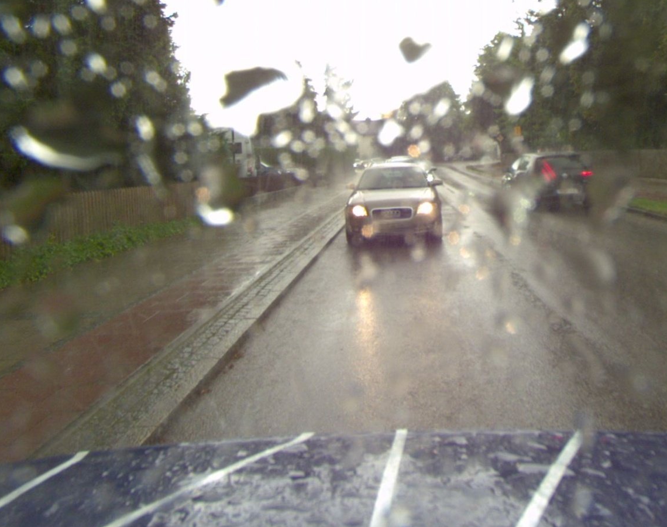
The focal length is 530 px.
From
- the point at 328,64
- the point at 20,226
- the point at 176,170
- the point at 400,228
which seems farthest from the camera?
the point at 328,64

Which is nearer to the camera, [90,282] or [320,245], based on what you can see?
[90,282]

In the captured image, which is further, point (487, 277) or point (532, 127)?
point (532, 127)

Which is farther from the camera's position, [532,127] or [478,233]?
[532,127]

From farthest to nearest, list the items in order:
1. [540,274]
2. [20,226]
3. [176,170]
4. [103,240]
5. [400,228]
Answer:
[176,170]
[103,240]
[400,228]
[20,226]
[540,274]

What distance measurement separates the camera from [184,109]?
12428mm

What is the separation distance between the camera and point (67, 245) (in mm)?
8642

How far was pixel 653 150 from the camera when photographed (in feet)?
62.9

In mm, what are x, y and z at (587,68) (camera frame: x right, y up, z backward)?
(9614, 7187, -18068)

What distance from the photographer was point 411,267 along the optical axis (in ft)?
26.9

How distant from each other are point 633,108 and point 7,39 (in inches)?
749

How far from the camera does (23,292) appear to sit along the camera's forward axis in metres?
7.44

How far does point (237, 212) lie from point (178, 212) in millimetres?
3829

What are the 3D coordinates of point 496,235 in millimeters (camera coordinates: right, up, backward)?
(3294, 551, -10375)

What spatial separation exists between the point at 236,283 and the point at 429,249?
145 inches

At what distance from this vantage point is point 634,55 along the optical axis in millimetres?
16264

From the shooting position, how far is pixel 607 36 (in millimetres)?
18476

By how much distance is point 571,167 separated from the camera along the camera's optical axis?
35.5 feet

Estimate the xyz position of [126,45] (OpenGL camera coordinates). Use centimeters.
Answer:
(-301, 322, -787)

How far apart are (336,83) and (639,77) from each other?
35.4m

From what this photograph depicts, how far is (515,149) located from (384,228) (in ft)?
120

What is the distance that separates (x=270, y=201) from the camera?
19923 mm

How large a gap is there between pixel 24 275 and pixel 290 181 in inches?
640
